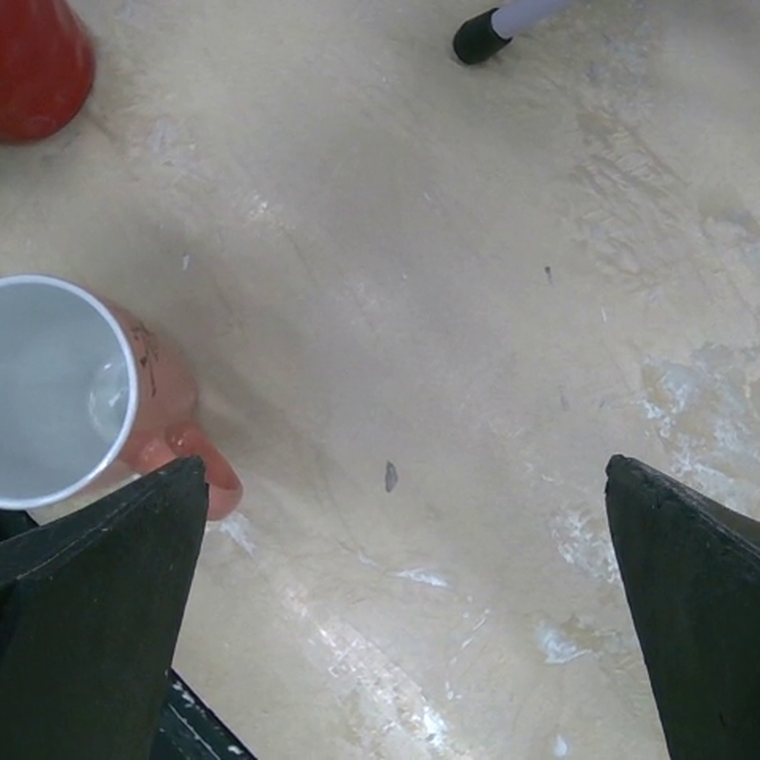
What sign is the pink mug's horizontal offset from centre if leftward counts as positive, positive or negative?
positive
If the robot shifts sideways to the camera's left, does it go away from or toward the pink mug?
toward
